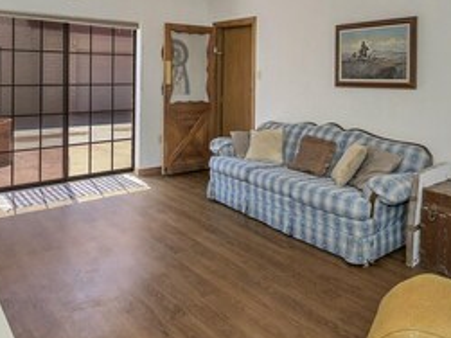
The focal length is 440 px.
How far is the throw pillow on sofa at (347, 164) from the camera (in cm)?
364.1
